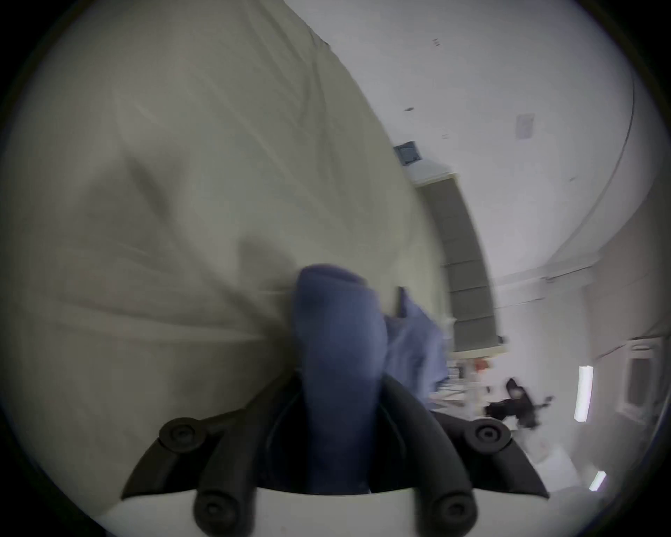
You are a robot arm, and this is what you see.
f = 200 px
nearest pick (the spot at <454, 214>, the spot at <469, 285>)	the spot at <469, 285>
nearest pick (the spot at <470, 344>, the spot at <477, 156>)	the spot at <470, 344>
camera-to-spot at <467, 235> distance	97.9 centimetres
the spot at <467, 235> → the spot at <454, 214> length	16.4 centimetres
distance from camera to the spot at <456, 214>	104.4 centimetres
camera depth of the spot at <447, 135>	95.7 centimetres
